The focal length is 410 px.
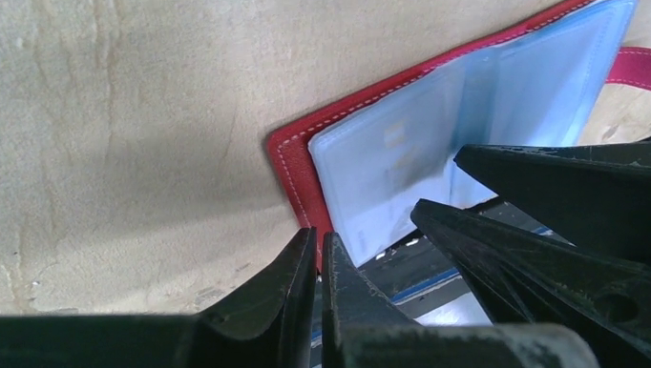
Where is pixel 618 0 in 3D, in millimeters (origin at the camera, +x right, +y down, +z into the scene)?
(110, -69, 146)

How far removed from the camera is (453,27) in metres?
0.13

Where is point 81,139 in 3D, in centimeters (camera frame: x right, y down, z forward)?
(-6.2, -1.1, 10.5)

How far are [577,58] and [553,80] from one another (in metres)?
0.01

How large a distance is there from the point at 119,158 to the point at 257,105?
4.0 cm

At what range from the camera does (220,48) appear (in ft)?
0.34

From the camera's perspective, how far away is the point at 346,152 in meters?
0.14

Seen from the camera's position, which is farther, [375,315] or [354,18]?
[354,18]

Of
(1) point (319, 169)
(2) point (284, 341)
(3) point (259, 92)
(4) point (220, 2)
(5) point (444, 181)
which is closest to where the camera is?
(2) point (284, 341)

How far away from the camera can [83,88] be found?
9.6cm

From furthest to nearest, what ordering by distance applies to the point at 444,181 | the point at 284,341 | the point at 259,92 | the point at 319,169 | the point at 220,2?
the point at 444,181
the point at 319,169
the point at 259,92
the point at 220,2
the point at 284,341

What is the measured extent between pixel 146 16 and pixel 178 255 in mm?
91

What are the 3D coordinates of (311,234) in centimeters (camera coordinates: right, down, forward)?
(-0.5, 1.7, 14.0)

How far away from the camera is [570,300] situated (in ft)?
0.35

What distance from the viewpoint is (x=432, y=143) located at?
0.542 ft

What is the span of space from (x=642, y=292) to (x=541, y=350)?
9.1cm

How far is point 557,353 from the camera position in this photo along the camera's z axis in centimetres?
3.1

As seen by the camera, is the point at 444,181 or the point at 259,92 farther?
the point at 444,181

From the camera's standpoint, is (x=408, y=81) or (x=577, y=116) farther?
(x=577, y=116)

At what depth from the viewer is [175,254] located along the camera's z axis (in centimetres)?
15.3

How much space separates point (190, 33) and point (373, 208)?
0.11m

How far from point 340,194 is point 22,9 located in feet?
0.36

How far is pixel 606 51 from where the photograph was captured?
6.51 inches
